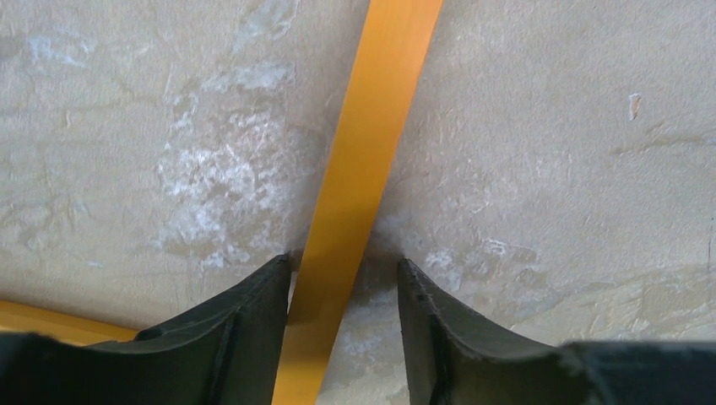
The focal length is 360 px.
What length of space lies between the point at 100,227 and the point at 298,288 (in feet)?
0.286

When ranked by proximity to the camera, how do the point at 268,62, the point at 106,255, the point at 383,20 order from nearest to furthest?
the point at 383,20 → the point at 268,62 → the point at 106,255

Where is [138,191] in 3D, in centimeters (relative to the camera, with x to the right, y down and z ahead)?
(-8.8, -0.6, 14.1)

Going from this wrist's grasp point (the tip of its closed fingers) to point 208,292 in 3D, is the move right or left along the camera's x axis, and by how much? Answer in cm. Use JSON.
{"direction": "left", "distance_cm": 5.8}

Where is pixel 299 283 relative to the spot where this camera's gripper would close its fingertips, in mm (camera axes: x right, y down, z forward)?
(-15, 4, -19)

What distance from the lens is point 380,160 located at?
0.117m

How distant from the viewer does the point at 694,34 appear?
12.4 cm

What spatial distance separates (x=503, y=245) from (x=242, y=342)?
108 mm

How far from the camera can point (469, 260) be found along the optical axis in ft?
0.494

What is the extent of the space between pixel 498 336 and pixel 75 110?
15.7cm

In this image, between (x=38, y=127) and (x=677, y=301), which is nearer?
(x=38, y=127)

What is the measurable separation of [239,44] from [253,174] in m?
0.046

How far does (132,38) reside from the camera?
0.406 ft

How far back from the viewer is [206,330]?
2.94 inches

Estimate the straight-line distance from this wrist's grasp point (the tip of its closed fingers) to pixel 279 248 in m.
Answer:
0.027

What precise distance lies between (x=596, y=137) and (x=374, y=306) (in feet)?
0.362

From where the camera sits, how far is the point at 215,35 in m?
0.124

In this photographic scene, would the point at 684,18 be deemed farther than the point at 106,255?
No

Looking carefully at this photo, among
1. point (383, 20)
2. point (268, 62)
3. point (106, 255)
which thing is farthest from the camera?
point (106, 255)

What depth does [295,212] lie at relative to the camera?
144mm

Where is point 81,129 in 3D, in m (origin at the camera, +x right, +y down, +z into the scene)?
(-0.105, -0.028, 0.133)

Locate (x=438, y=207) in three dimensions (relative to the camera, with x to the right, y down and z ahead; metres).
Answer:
(0.030, 0.001, 0.143)

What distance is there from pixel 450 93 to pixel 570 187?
0.061 metres

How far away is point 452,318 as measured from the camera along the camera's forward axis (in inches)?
3.34

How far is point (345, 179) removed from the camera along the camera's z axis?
11.8 centimetres

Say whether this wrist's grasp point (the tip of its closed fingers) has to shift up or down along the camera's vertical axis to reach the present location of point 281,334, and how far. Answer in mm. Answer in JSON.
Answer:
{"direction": "down", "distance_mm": 21}

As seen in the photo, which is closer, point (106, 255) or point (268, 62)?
point (268, 62)
